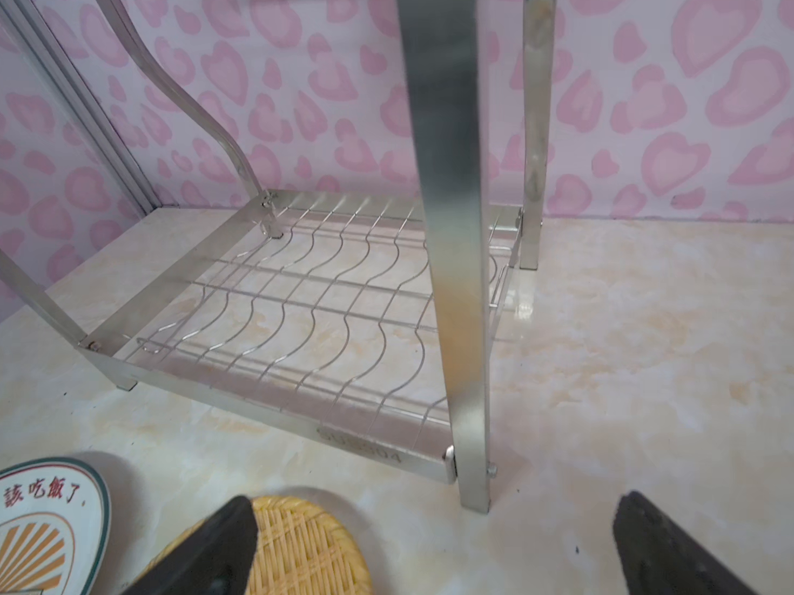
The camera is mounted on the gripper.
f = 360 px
Looking at the image, the white orange-sunburst plate at (12, 542) is positioned relative to the dish rack at (282, 326) in this vertical direction: down.
Relative to the dish rack at (282, 326), the yellow woven-pattern plate at (307, 589) in camera depth is closer.
Which way the dish rack at (282, 326) moves to reach the white orange-sunburst plate at (12, 542), left or right in the image: left.
The sideways direction that takes the gripper toward the yellow woven-pattern plate at (307, 589) is left.
Looking at the image, the dish rack at (282, 326) is positioned relative to the yellow woven-pattern plate at (307, 589) in this vertical direction: up.
